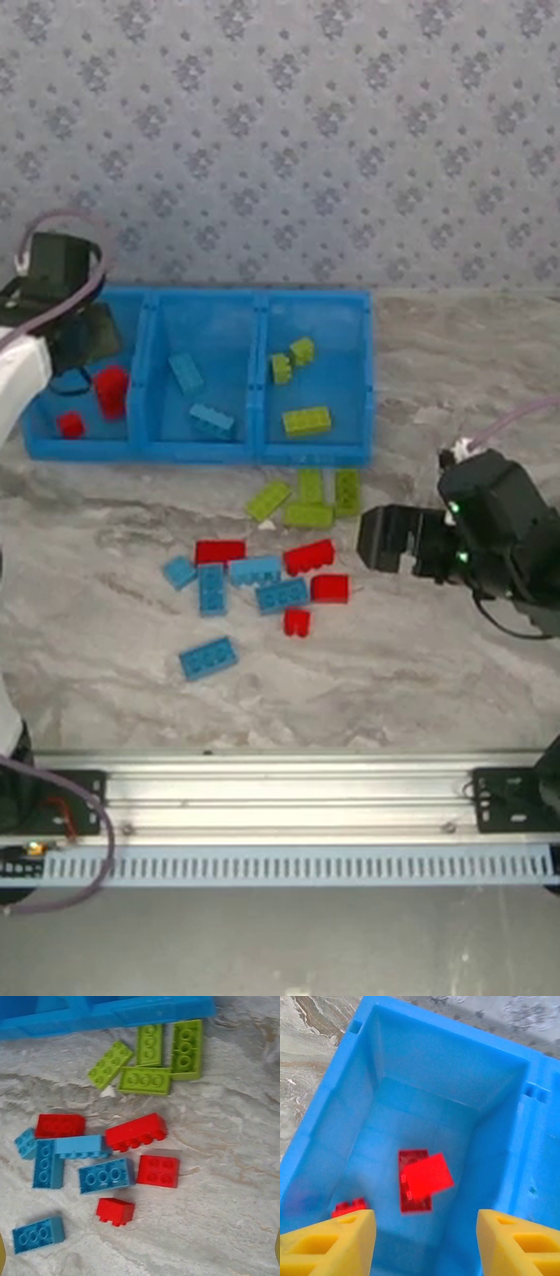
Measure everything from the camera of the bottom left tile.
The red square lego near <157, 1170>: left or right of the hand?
Right.

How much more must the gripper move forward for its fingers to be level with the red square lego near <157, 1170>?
0.186 metres.

